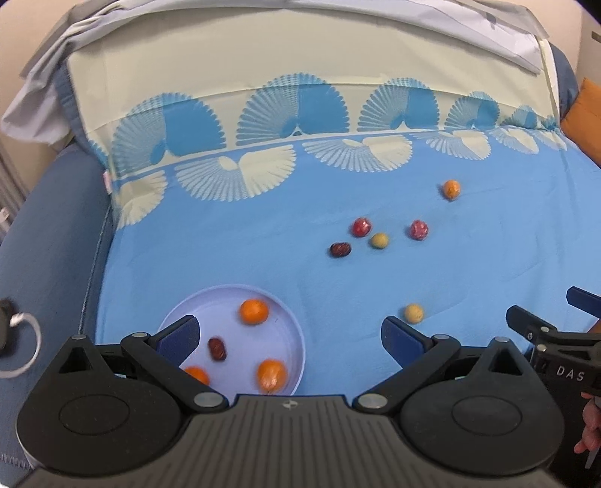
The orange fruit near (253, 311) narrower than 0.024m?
No.
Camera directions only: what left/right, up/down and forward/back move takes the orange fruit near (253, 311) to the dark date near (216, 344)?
0.046m to the left, 0.041m down and 0.018m back.
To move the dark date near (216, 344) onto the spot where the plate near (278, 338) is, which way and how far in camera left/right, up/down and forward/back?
0.077m to the right, 0.006m up and 0.019m forward.
